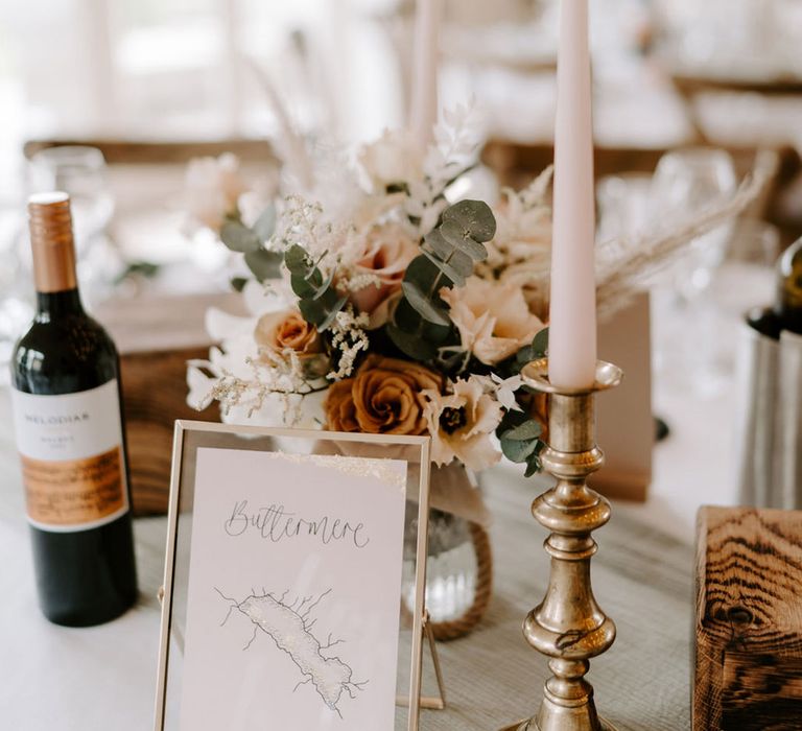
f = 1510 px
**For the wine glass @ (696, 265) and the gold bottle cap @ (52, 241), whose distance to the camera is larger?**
As for the wine glass @ (696, 265) and the gold bottle cap @ (52, 241), the farther away is the wine glass.

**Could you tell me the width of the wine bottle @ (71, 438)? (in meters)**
Measured across, the wine bottle @ (71, 438) comes to 0.060 meters.

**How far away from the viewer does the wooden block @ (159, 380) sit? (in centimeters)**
The wooden block @ (159, 380) appears at a camera distance of 104.8 centimeters.

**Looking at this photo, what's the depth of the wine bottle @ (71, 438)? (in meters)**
The wine bottle @ (71, 438) sits 0.872 meters from the camera.

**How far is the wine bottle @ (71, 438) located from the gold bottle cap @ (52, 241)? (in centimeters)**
A string stretched from the wine bottle @ (71, 438) to the gold bottle cap @ (52, 241) would measure 11.4 centimeters.

